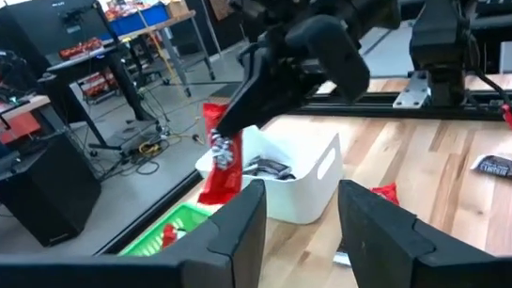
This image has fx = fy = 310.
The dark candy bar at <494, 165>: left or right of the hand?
Right.

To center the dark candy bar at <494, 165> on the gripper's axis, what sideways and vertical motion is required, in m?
Right by 0.266 meters / down by 0.105 meters.

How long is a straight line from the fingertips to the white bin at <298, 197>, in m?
0.272 meters.

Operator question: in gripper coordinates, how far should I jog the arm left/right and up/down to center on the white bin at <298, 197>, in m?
Right by 0.017 meters / down by 0.140 meters.

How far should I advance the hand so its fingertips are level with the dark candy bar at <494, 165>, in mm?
251 millimeters.

